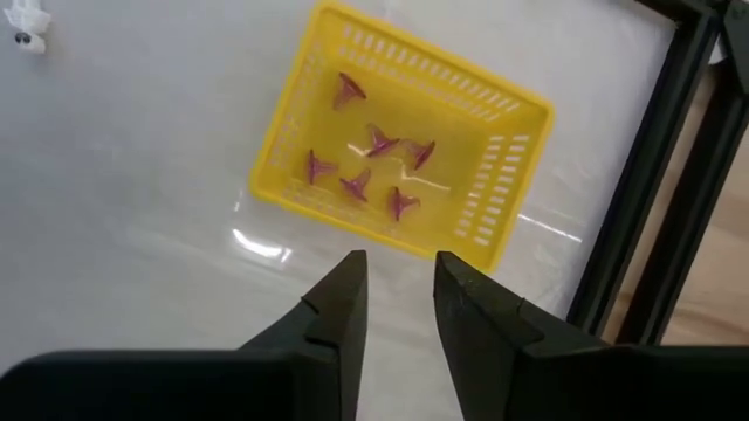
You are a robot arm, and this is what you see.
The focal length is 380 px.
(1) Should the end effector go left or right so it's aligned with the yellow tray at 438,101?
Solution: Right
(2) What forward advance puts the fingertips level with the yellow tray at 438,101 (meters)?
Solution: About 0.180 meters
